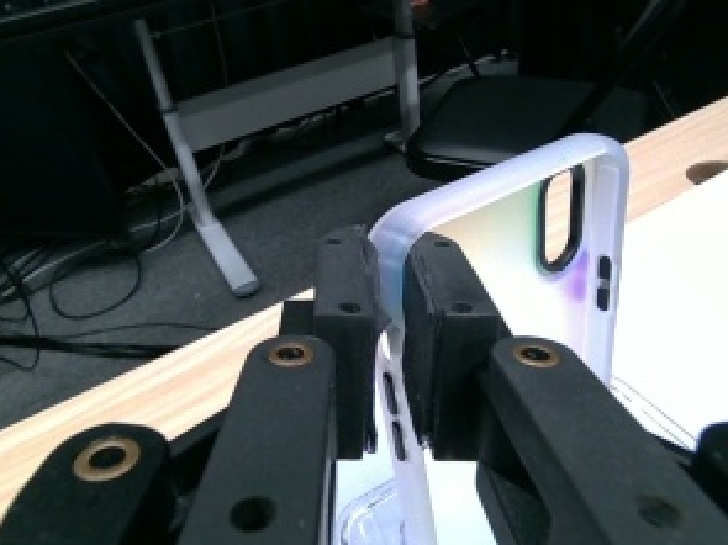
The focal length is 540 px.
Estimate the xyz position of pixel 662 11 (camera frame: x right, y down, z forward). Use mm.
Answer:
(359, -315, 650)

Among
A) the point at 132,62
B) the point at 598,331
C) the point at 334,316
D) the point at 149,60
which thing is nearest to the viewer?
the point at 334,316

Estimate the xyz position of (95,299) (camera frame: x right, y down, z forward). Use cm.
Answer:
(-71.6, 7.2, 139.5)

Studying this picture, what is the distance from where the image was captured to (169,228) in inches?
64.44

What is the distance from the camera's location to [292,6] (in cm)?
173.6

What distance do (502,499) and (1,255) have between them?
1.836 m

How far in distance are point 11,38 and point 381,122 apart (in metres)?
1.539

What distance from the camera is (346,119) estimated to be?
7.063ft

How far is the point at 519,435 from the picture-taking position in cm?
6.7

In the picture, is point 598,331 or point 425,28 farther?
point 425,28

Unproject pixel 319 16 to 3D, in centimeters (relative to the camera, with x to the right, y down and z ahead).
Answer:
(-15.1, -87.1, 180.8)

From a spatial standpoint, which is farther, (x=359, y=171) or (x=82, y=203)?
(x=359, y=171)

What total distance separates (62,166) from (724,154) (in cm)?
134.3

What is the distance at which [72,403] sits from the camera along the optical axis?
0.305 m

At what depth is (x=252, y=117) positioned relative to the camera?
1.512m

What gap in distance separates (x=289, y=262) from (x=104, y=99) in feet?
2.457

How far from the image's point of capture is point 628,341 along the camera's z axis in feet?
0.893

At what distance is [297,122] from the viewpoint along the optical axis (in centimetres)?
208.6

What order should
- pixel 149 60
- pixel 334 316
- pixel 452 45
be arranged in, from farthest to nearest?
pixel 452 45 > pixel 149 60 > pixel 334 316

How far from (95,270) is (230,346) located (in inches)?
53.59

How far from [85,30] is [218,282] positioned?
0.775 meters

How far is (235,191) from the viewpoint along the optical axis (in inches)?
70.19

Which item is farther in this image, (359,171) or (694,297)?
(359,171)
